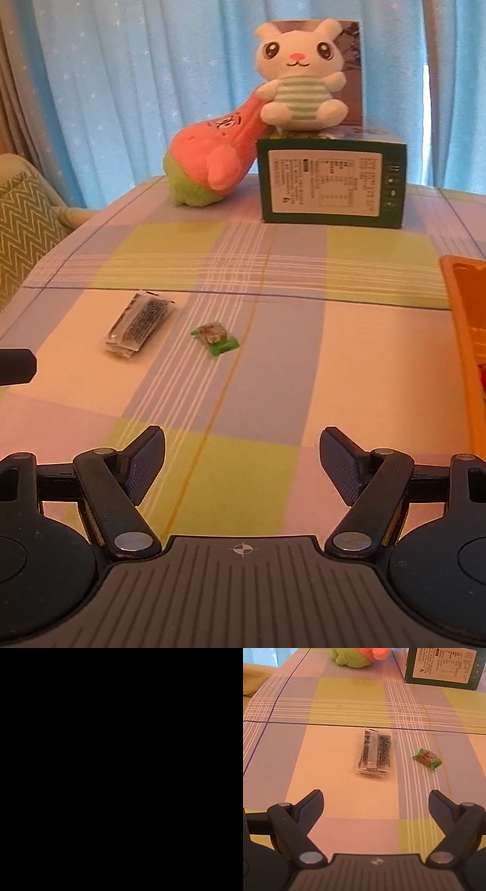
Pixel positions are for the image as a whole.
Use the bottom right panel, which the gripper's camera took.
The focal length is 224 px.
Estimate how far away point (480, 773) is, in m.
0.332
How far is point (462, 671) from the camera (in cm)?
50.8
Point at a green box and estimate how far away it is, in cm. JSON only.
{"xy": [444, 666], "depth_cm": 49.9}
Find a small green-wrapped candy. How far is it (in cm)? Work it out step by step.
Pixel: (426, 757)
Edge pixels: (417, 752), (439, 765)
Span in the image = √((439 − 417)² + (765 − 752)²) = 26 px
Physical span ≈ 4.1 cm
Distance = focal length × physical span / span in the image = 224 × 4.1 / 26 = 35.3 cm
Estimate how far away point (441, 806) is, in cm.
11.5
